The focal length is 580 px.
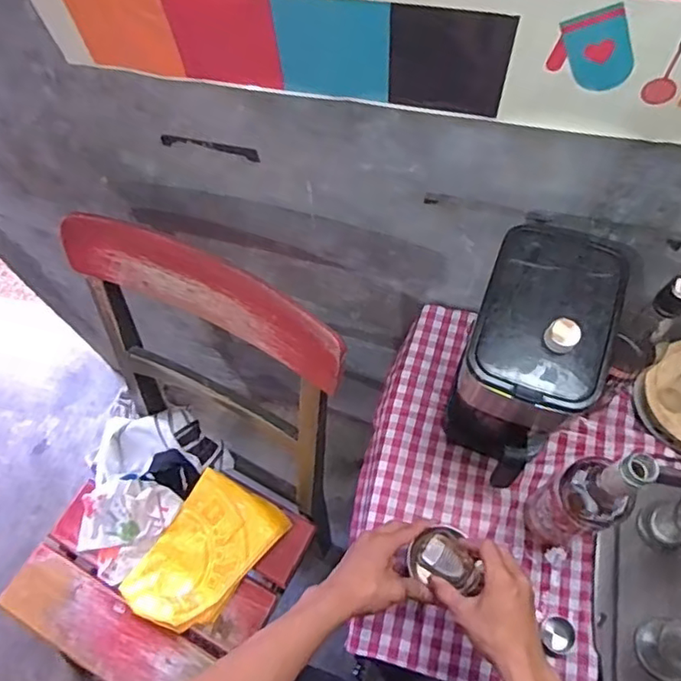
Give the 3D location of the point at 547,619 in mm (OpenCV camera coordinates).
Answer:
(250, 337, 703)

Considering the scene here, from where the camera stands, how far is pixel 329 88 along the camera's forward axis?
570 millimetres

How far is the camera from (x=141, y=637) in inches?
36.48

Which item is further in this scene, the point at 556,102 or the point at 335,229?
the point at 335,229

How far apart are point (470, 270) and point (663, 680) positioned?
20.97 inches

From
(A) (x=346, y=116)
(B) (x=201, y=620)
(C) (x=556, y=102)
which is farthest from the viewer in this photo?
(B) (x=201, y=620)

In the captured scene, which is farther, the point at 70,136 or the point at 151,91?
the point at 70,136

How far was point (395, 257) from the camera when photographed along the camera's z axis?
0.807 metres

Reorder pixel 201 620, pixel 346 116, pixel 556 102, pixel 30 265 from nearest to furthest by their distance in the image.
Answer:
pixel 556 102 < pixel 346 116 < pixel 201 620 < pixel 30 265

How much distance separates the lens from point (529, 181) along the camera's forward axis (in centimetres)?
62.6

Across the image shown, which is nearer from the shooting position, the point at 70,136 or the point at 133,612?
the point at 70,136

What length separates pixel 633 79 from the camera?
489 mm

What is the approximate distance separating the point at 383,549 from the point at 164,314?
78.2 centimetres

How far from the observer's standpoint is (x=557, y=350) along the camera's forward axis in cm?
57.6

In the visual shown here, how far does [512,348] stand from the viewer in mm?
583

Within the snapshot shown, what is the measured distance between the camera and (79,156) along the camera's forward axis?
768mm

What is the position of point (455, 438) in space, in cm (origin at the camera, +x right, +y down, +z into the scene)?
(15.7, 13.4, 79.1)

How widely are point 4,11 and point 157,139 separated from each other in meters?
0.190

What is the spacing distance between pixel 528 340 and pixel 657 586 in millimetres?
373

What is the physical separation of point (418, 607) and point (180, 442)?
0.512 m

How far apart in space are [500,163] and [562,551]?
48.7 centimetres

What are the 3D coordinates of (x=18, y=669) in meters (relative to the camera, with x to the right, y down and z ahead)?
(-0.707, 0.723, 1.277)

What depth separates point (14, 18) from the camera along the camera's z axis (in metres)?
0.591
